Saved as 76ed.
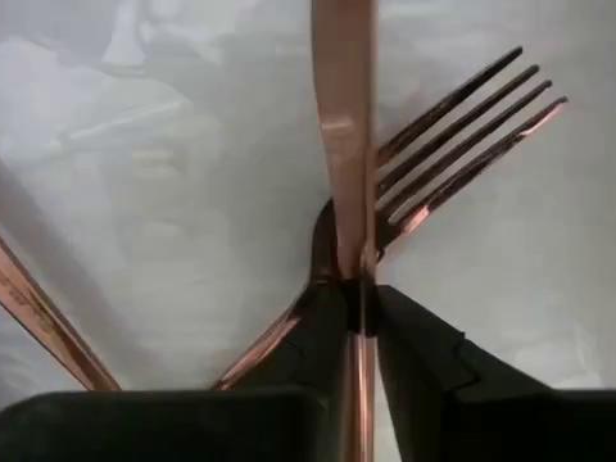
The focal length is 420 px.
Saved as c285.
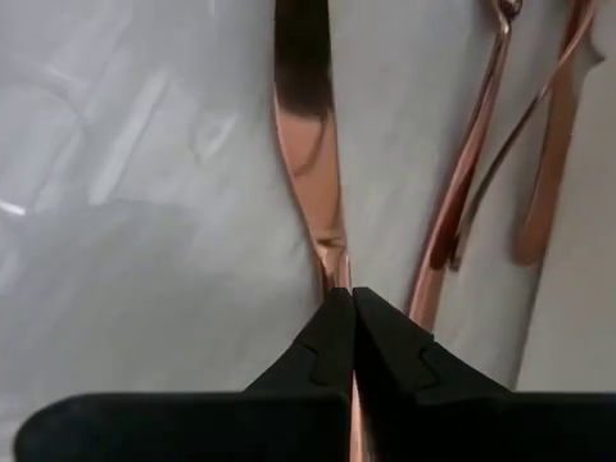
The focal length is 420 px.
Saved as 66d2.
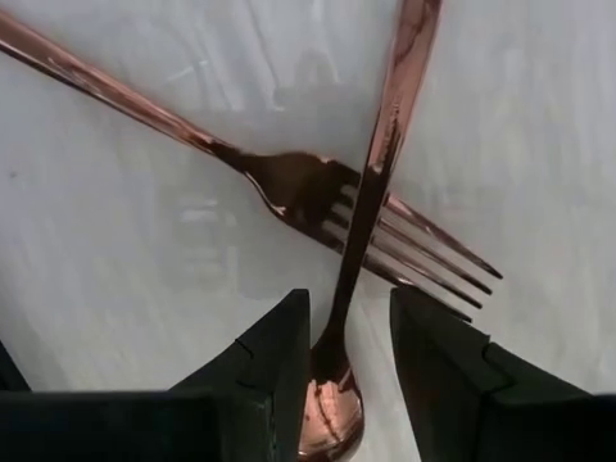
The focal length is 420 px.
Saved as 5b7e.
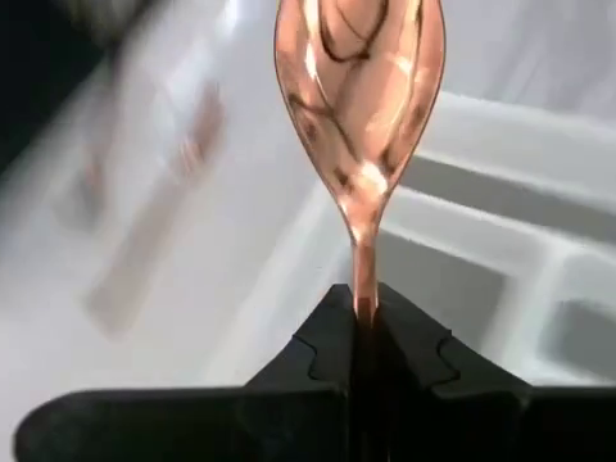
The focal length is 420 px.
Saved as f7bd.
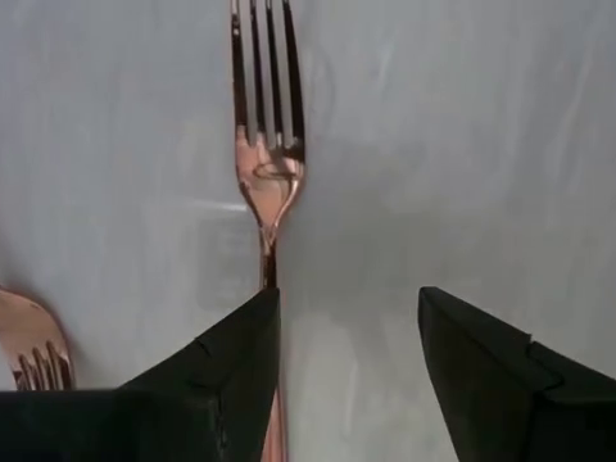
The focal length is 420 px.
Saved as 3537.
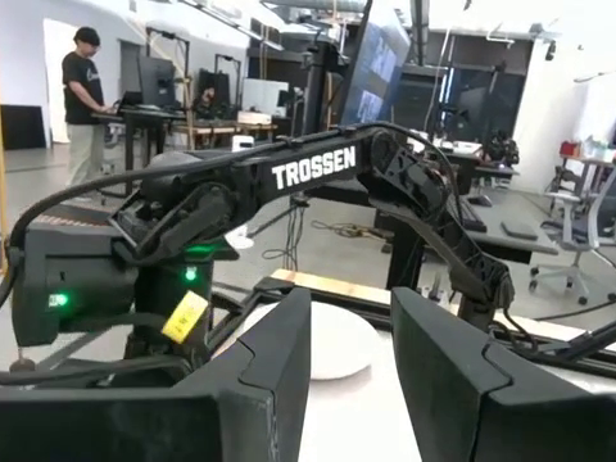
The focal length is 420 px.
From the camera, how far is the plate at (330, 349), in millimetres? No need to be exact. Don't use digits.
five hundred ninety-four millimetres

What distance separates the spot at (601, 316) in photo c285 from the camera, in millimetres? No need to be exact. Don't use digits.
one hundred twenty-one millimetres

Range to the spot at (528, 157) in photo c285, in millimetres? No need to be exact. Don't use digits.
one hundred sixty-eight millimetres

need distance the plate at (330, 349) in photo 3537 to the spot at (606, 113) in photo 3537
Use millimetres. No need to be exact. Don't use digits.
five thousand four hundred twenty-seven millimetres

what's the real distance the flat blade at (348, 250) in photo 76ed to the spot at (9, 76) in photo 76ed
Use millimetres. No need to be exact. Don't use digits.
ninety-one millimetres

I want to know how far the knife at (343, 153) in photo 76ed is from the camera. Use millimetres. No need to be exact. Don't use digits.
one hundred four millimetres

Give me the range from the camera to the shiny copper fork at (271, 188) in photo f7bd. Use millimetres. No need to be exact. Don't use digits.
one hundred thirty-seven millimetres

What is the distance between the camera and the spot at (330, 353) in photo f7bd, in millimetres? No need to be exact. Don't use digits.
one hundred forty-three millimetres

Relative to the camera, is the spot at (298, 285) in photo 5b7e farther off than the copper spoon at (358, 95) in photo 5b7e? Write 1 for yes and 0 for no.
1

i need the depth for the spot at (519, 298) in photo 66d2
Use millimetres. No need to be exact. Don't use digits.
one hundred twenty-six millimetres

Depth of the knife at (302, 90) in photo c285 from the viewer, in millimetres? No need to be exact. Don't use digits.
one hundred twenty-six millimetres

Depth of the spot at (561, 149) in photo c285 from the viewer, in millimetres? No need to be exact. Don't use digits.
one hundred sixty-four millimetres

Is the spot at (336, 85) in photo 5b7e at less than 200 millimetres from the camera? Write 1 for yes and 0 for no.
1

